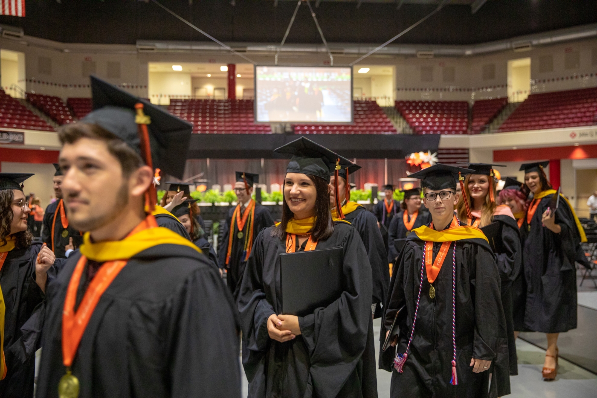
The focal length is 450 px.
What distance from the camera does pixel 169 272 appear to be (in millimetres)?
1125

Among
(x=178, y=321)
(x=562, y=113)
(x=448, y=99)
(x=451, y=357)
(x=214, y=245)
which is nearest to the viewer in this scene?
(x=178, y=321)

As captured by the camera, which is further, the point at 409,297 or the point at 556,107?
the point at 556,107

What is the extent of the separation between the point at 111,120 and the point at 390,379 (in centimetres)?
384

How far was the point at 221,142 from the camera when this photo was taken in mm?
17469

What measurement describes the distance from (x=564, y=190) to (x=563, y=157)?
1.61 m

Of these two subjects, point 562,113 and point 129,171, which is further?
point 562,113

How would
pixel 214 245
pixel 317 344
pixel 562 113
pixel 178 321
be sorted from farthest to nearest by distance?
pixel 562 113
pixel 214 245
pixel 317 344
pixel 178 321

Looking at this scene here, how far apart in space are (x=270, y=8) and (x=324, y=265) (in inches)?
779

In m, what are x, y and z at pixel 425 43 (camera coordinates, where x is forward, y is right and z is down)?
(20.86, 5.84, -7.17)

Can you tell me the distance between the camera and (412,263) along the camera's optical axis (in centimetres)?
275

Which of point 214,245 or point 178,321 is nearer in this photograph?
point 178,321

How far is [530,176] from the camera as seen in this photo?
467cm

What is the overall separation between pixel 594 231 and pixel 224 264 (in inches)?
289

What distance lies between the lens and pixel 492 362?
263 cm

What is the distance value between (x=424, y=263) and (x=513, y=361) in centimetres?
133

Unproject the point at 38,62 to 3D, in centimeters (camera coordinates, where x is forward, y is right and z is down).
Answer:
(1933, -1109, -580)

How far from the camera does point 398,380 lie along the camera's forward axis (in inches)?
104

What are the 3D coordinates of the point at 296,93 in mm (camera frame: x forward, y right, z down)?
(15289, -65, -3555)

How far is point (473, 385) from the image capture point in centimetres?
259

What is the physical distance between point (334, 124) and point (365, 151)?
281 cm

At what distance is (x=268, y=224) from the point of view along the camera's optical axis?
19.2ft

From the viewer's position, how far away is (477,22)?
68.1ft
